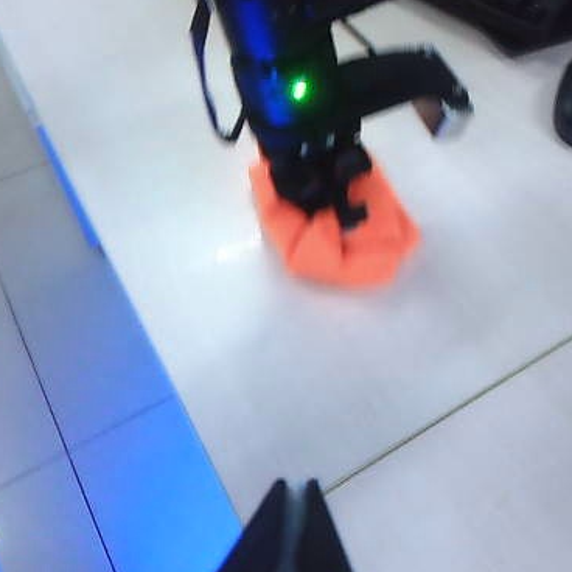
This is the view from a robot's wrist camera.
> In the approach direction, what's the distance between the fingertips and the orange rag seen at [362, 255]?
30 cm from the fingertips.
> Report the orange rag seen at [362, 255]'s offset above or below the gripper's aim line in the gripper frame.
Shift 17 cm down.
